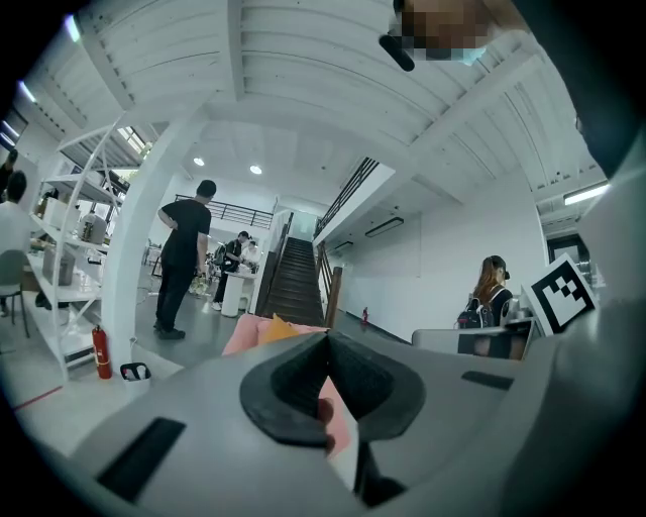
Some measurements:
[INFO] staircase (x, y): (293, 283)
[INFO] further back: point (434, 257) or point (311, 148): Point (311, 148)
